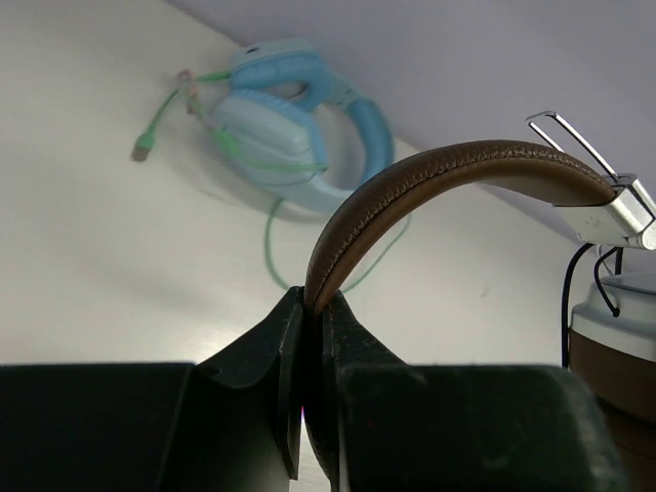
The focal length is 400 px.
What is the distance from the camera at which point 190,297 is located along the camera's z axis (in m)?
0.35

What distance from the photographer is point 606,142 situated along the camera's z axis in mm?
532

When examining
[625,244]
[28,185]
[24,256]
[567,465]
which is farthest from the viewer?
[28,185]

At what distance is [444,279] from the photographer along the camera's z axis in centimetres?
51.8

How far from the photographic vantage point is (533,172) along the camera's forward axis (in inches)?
5.10

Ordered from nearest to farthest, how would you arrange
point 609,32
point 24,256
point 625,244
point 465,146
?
point 465,146
point 625,244
point 24,256
point 609,32

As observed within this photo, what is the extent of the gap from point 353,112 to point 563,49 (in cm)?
24.2

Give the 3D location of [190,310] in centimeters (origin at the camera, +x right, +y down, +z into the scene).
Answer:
(-12.4, 5.1, 35.1)

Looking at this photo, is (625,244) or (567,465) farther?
(625,244)

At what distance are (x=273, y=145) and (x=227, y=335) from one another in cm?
17.7

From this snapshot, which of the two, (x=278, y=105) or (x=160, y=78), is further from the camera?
(x=160, y=78)

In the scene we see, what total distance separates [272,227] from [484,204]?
0.36 m

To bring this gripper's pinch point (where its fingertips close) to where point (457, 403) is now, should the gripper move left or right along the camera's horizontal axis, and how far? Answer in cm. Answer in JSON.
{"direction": "right", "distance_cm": 1.6}

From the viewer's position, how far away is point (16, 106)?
13.57 inches

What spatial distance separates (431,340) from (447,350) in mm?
26

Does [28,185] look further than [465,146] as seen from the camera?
Yes

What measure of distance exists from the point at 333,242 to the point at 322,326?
0.084 ft

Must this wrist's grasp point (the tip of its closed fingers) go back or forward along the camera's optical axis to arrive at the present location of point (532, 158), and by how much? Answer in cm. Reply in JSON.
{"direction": "back", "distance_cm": 2.2}

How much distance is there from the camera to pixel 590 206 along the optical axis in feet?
0.47

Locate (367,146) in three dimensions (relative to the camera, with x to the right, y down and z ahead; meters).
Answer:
(0.044, -0.128, 0.486)

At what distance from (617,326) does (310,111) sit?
0.40 metres

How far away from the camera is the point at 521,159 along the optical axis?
126 mm

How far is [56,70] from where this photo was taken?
0.37m

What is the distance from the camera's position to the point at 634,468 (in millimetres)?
147

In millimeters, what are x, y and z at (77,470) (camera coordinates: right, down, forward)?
(-19, 16, 30)

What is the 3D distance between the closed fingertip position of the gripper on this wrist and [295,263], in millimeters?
272

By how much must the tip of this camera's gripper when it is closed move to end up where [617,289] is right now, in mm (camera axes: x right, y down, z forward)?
(120, -1, 8)
